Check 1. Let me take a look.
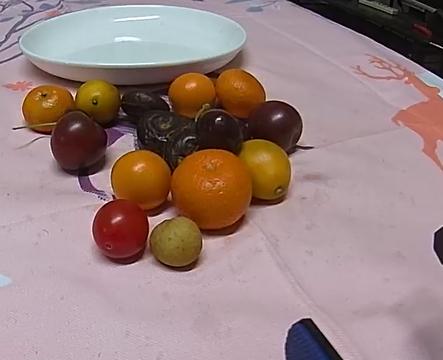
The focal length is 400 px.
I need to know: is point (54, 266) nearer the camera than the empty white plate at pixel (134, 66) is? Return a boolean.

true

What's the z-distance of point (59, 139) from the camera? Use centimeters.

approx. 24.4 centimeters

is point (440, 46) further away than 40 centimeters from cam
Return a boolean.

true

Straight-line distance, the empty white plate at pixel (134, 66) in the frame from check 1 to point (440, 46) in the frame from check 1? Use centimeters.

approx. 101.1 centimeters

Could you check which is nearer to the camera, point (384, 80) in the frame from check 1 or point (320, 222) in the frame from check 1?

point (320, 222) in the frame from check 1

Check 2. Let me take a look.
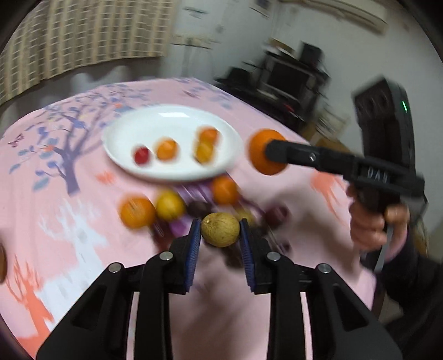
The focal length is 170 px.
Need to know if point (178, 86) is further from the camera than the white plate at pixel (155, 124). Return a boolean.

true

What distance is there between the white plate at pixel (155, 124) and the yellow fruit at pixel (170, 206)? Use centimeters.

approx. 23.5 centimeters

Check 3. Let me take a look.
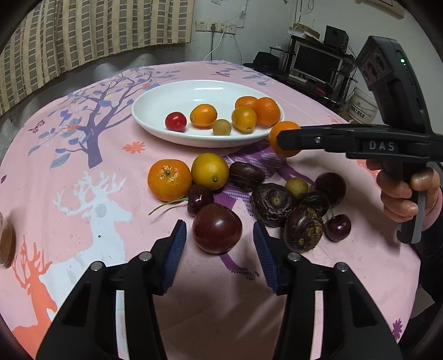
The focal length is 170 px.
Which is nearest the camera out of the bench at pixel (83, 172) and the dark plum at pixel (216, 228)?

the dark plum

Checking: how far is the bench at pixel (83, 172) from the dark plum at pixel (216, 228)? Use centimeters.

approx. 19.1 centimeters

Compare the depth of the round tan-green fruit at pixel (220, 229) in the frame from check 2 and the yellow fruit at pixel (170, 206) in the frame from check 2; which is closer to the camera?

the round tan-green fruit

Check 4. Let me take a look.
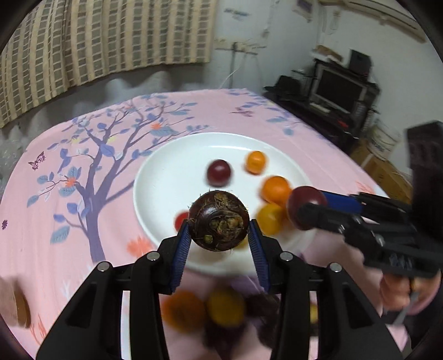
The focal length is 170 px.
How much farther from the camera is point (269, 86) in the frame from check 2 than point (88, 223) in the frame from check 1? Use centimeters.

116.5 centimeters

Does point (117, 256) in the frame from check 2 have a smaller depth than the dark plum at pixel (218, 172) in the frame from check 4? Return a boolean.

true

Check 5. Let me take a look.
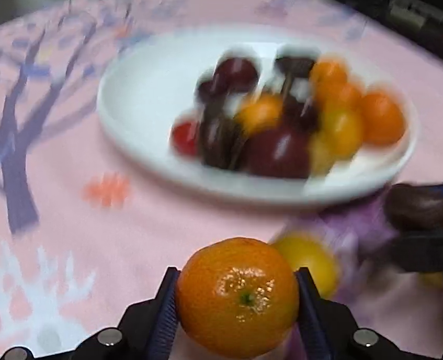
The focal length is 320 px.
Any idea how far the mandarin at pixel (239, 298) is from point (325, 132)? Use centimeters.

approx. 14.7 centimeters

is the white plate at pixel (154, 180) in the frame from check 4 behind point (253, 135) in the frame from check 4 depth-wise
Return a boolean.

false

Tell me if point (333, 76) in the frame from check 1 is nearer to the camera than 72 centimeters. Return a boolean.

true

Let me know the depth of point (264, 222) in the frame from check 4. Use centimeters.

approx. 18.6 centimeters

